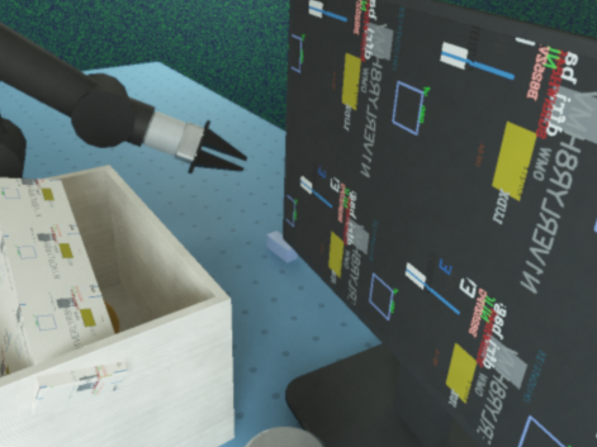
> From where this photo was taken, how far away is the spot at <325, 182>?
It's about 56.7 cm away.
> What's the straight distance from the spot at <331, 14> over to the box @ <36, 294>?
roughly 34.0 cm
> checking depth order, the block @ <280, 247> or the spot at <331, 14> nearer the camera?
The spot at <331, 14>.
